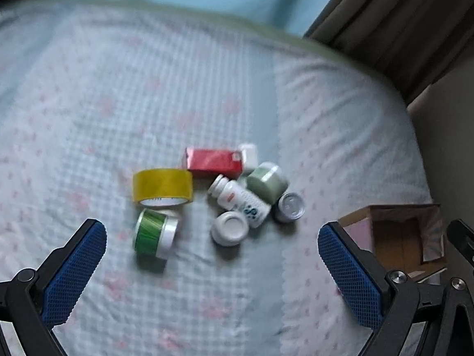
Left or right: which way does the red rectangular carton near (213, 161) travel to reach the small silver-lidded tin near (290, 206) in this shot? right
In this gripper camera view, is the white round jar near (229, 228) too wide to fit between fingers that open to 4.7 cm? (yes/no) yes
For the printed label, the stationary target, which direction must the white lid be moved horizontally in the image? right
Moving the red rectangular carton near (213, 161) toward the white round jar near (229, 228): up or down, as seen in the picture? down
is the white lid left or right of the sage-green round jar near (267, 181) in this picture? left
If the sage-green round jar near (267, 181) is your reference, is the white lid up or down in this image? down
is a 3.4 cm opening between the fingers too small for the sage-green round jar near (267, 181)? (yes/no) yes
